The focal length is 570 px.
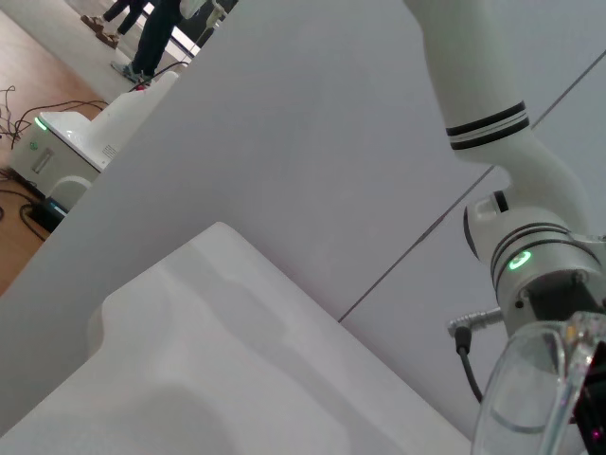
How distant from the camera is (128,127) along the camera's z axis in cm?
188.8

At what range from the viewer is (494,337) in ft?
2.601

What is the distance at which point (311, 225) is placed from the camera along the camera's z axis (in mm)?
782

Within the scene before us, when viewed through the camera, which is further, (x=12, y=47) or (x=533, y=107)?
(x=12, y=47)

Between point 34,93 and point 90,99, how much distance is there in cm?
40.3

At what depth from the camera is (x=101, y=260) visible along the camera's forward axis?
0.814m

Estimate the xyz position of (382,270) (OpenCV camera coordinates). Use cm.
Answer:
(10.0, 5.6, 78.6)

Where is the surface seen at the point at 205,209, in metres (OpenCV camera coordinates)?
(-0.142, -0.027, 0.789)

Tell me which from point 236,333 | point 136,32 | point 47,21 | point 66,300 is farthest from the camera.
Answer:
point 136,32

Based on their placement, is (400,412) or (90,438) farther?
(400,412)

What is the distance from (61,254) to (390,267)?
1.525 ft

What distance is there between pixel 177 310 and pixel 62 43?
9.860 ft

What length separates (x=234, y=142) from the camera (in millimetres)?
770

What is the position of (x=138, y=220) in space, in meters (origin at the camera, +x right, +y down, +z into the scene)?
(-0.237, -0.013, 0.800)

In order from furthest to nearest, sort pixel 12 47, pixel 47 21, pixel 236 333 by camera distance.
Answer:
1. pixel 47 21
2. pixel 12 47
3. pixel 236 333

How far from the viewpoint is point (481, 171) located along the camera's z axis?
0.751 meters

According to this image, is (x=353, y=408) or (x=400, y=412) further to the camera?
(x=400, y=412)

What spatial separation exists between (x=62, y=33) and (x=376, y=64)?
2.902 metres

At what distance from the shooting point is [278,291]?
2.331 ft

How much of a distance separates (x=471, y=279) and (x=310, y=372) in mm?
306

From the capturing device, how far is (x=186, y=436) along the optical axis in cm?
35.6

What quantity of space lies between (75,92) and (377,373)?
2420mm

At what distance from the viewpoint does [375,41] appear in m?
0.732
